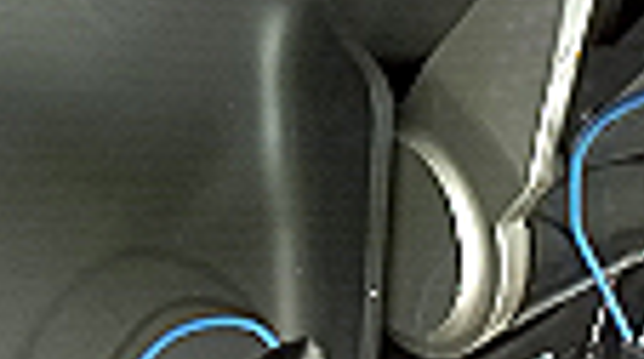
Determine whether the surface at x=156, y=293 is positioned farther from the camera than the surface at x=373, y=37. (yes/no) No.
I want to know how far the surface at x=173, y=48 is from the camera. A rough figure will do. About 0.21 m.
How far does the surface at x=71, y=2 lie from the point of view of this shot? A rough figure will do. Its depth is about 0.19 m.
Could you estimate how far the surface at x=25, y=2 is from the camera? A rough figure will do. Roughly 0.19 m.
which of the surface at x=504, y=253 and the surface at x=407, y=65 does the camera see from farther away The surface at x=407, y=65, I'd say.
How much is the distance from the surface at x=373, y=37 to the surface at x=407, y=65? A rough figure will do. Around 0.03 m.
